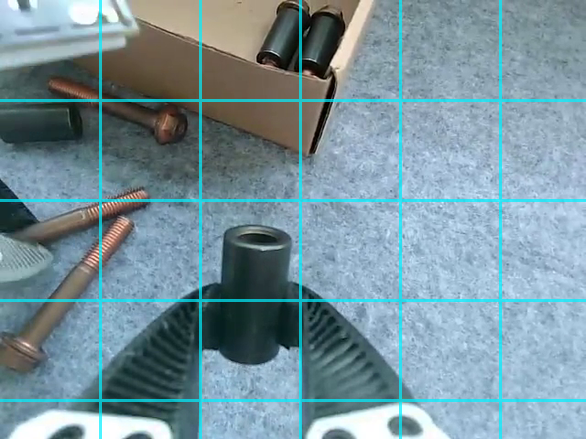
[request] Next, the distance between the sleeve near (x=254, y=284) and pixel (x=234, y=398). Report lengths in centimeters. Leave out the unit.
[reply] 9.2
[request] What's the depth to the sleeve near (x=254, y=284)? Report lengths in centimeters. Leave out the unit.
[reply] 11.1
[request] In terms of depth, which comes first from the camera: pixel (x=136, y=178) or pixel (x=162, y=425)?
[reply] pixel (x=162, y=425)
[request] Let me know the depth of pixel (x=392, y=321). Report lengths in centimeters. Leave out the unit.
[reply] 19.8
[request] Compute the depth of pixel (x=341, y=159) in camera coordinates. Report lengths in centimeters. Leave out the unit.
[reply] 22.8
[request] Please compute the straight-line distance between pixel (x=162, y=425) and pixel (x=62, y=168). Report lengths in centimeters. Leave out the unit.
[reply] 18.3
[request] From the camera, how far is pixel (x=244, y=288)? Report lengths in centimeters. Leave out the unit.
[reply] 11.2
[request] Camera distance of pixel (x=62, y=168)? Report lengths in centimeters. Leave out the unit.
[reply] 21.4
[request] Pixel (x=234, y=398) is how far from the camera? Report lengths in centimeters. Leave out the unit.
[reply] 17.9
